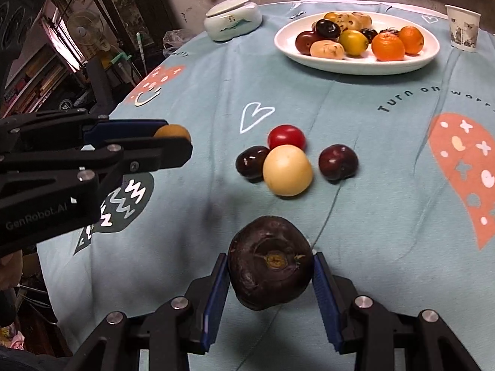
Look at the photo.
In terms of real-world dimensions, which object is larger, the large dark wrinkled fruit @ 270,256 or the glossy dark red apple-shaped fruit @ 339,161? The large dark wrinkled fruit
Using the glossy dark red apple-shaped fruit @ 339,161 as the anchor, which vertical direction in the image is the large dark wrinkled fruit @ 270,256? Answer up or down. Down
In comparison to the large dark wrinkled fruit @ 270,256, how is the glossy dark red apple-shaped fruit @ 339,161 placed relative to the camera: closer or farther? Farther
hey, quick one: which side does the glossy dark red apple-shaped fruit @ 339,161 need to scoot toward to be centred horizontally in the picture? Left
